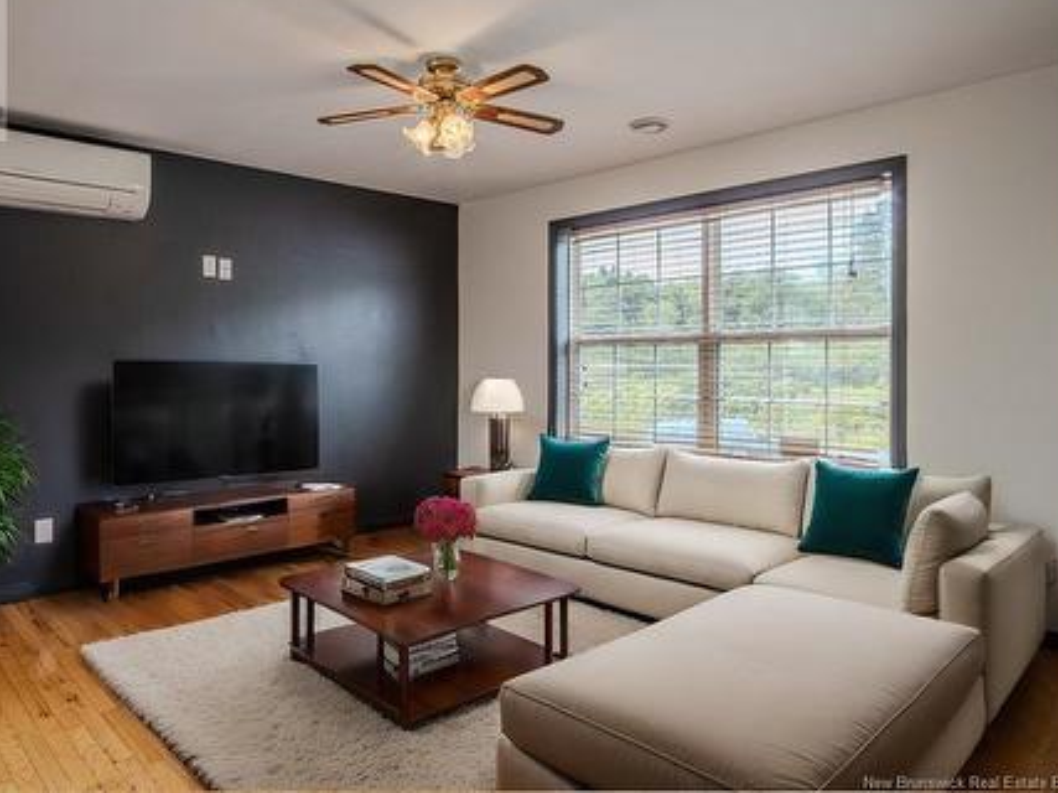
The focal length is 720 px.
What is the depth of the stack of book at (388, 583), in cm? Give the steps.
Opposite edges: (341, 578), (433, 578)
Physical size ~ 34.7 cm
Apparent size = 433 - 341 = 92 px
Distance = focal length * physical size / apparent size = 720 * 34.7 / 92 = 271.6 cm
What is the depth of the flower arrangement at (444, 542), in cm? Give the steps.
Opposite edges: (446, 495), (446, 580)
Physical size ~ 33.8 cm
Apparent size = 580 - 495 = 85 px
Distance = focal length * physical size / apparent size = 720 * 33.8 / 85 = 286.3 cm
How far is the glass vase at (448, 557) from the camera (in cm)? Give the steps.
Opposite edges: (447, 539), (447, 580)
Physical size ~ 16.8 cm
Apparent size = 580 - 539 = 41 px
Distance = focal length * physical size / apparent size = 720 * 16.8 / 41 = 295.0 cm
